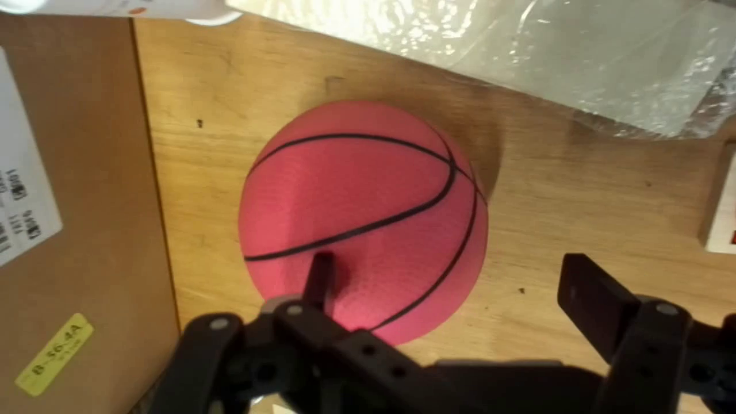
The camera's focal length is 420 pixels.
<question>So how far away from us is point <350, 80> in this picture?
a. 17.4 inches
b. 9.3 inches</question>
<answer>b</answer>
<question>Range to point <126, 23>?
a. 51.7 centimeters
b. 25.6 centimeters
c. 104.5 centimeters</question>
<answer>b</answer>
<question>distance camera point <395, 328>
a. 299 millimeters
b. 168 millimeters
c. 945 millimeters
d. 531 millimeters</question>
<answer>b</answer>
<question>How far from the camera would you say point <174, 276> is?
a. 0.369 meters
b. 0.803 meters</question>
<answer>a</answer>
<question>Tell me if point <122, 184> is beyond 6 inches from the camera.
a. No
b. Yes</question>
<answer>b</answer>
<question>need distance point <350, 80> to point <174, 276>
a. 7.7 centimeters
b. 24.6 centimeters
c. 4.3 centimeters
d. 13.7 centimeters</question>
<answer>b</answer>
